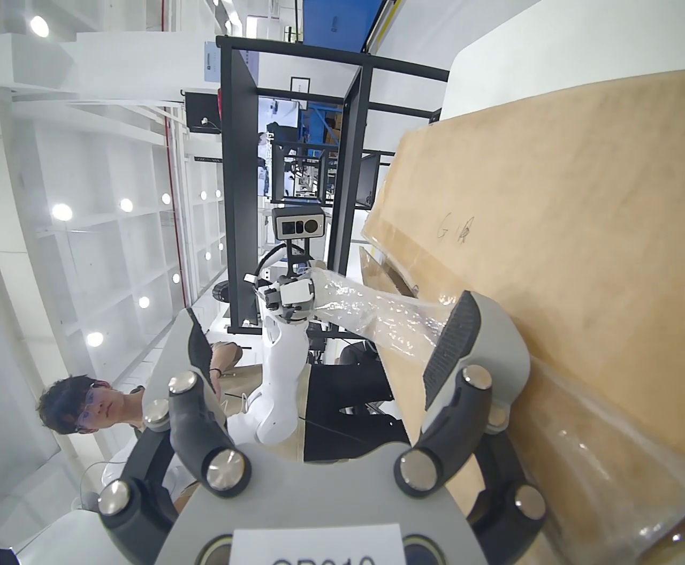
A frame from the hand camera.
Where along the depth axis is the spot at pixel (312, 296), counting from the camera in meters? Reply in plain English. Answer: From where the picture was taken, the spot at pixel (312, 296) is about 0.309 m away.
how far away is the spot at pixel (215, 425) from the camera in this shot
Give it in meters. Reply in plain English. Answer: The spot at pixel (215, 425) is at a depth of 0.070 m.
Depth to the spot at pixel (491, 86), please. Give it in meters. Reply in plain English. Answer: The camera is separated from the spot at pixel (491, 86) by 0.364 m.
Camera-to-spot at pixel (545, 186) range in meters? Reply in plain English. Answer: Relative to the camera, the spot at pixel (545, 186) sits at a depth of 0.094 m.
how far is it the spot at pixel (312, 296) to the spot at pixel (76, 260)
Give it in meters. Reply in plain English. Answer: The segment joining the spot at pixel (312, 296) and the spot at pixel (76, 260) has a length of 4.480 m.
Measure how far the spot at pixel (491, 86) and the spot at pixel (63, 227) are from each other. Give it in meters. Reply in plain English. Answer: A string stretched from the spot at pixel (491, 86) to the spot at pixel (63, 227) would measure 4.461 m.
